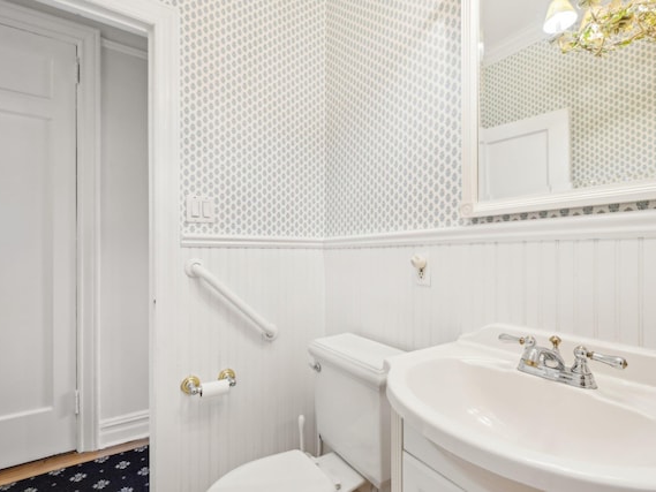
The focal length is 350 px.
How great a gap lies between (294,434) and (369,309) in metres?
0.72

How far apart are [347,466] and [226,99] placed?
144cm

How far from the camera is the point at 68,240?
6.28ft

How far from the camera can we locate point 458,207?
1071 millimetres

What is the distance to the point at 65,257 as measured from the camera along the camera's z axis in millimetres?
1904

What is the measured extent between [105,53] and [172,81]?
115cm

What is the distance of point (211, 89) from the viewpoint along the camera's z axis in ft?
4.52

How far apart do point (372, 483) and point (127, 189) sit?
1992mm

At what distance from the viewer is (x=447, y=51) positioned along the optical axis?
1.10 metres

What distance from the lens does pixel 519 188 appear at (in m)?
0.93

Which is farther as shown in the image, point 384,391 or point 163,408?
point 163,408

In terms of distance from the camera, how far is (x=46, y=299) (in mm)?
1868

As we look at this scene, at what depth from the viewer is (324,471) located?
44.8 inches

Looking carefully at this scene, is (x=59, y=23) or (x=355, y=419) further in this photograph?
(x=59, y=23)

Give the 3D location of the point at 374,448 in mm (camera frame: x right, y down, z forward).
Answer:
(137, 602, 1032)

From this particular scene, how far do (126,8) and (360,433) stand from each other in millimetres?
1625

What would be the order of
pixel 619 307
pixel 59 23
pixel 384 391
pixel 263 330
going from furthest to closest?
pixel 59 23
pixel 263 330
pixel 384 391
pixel 619 307

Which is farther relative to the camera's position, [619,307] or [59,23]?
[59,23]

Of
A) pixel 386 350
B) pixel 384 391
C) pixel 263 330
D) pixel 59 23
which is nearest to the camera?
pixel 384 391

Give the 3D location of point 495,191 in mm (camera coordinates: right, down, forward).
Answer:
(471, -153, 975)

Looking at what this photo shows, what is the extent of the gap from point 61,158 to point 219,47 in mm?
1158

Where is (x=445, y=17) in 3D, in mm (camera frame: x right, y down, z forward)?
(376, -729, 1109)

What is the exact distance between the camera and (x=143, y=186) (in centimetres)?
215
